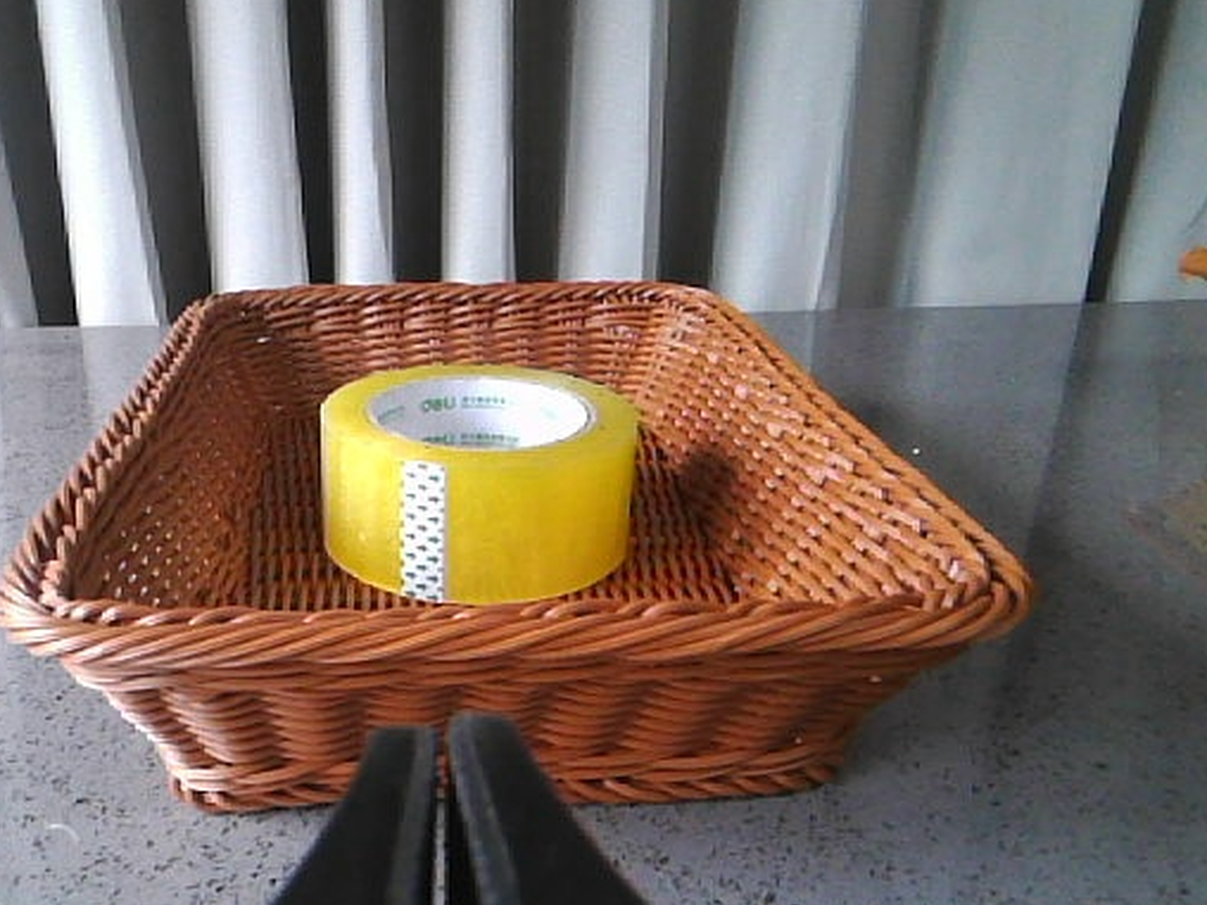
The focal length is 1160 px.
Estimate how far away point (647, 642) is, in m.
0.260
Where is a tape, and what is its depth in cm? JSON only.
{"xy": [478, 488], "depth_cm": 36.6}
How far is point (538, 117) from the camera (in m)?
0.737
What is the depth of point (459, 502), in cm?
36.9
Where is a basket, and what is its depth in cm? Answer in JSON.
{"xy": [512, 663], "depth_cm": 26.0}
